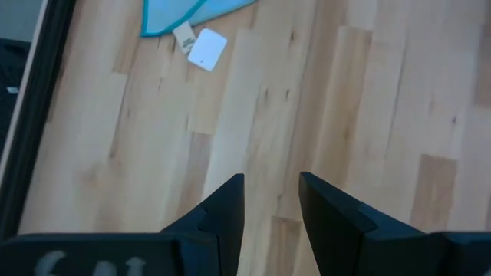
Straight-line distance, the small white tag at (x=210, y=43) to the light blue towel at (x=166, y=12): 7 cm.
The light blue towel has a depth from the camera of 33 cm.
The true width of the small white tag at (x=210, y=43) is 4 cm.
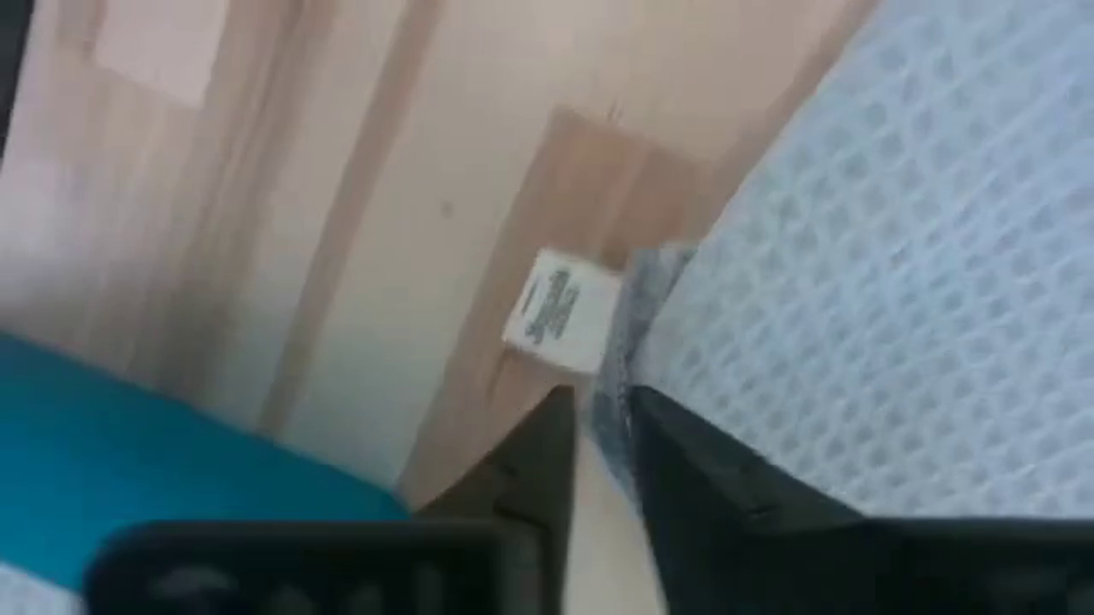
The small white tag at (x=559, y=318) has a depth from the camera of 14 cm.
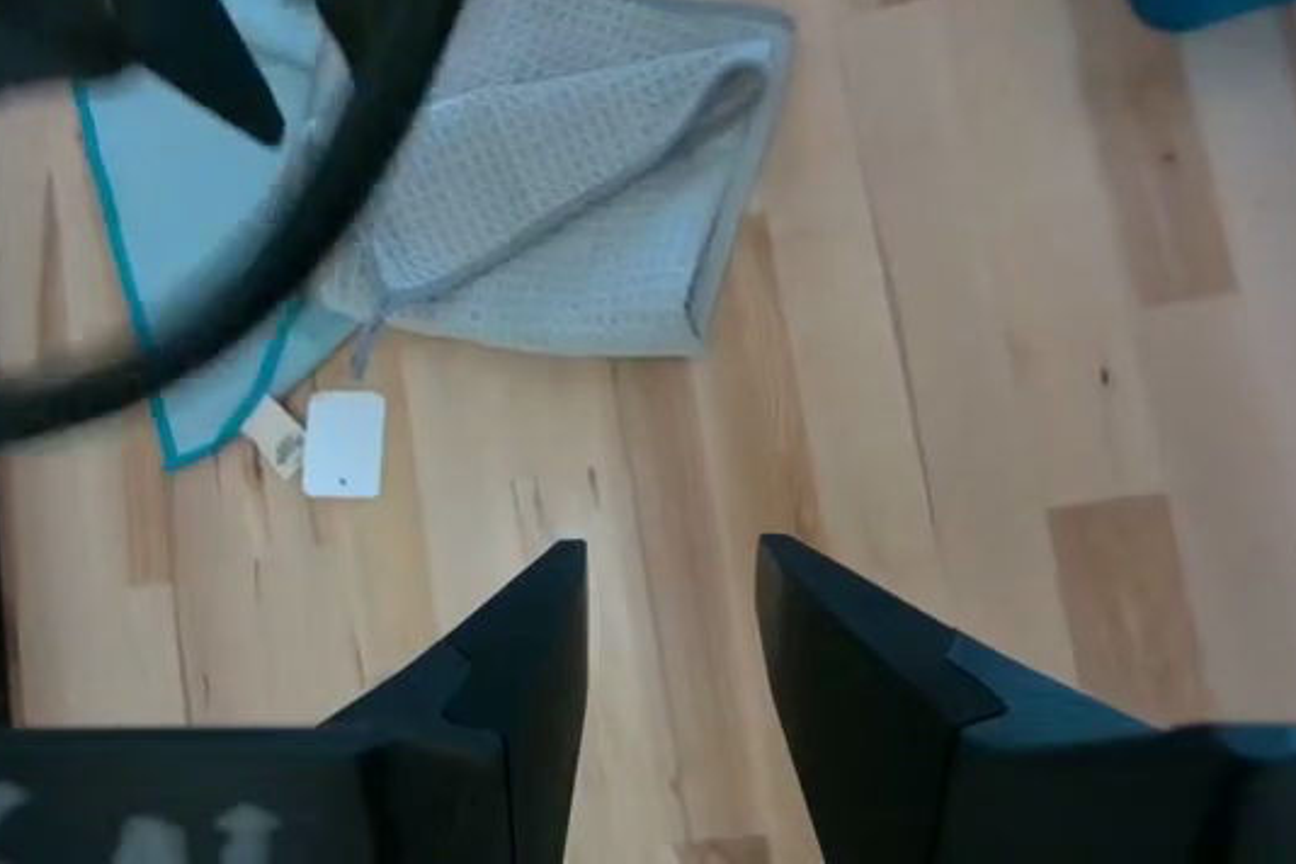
The blue towel at (x=185, y=173) has a depth from the camera of 39 cm.
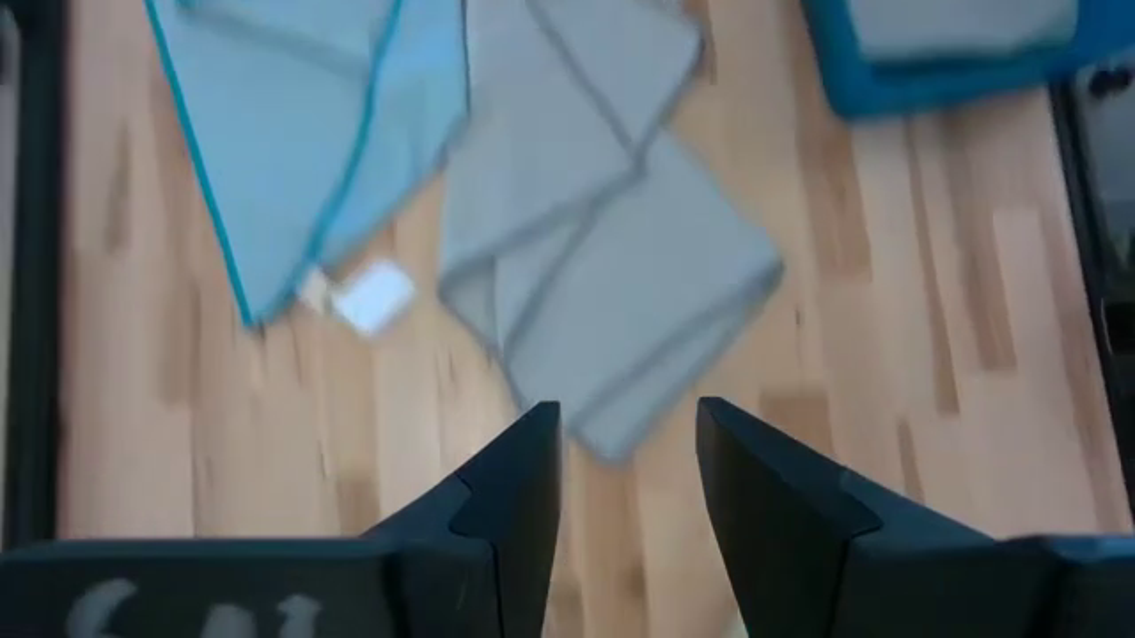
The light blue towel at (x=321, y=91) has a depth from the camera of 43 cm.
